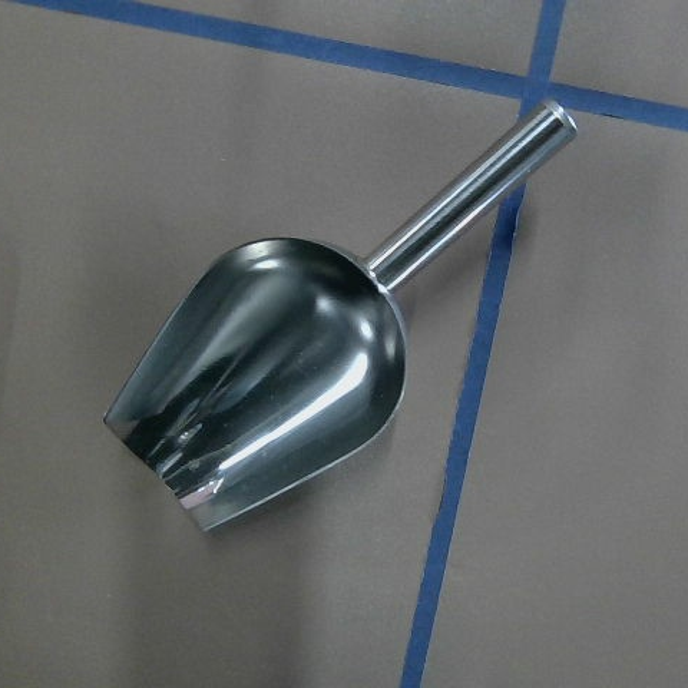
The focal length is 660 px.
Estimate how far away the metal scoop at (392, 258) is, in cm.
27.7
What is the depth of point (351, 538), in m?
0.319
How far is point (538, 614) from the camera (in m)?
0.321
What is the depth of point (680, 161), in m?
0.298
